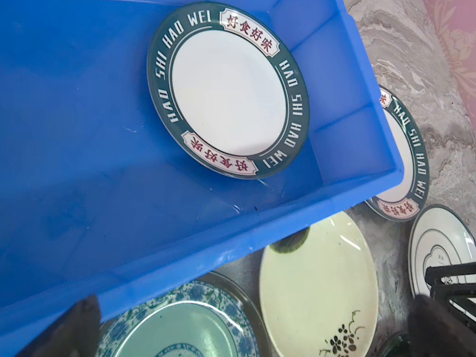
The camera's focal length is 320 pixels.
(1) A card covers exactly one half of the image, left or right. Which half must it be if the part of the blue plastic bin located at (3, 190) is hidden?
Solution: Left.
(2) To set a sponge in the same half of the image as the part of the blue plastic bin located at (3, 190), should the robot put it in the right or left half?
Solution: Left.
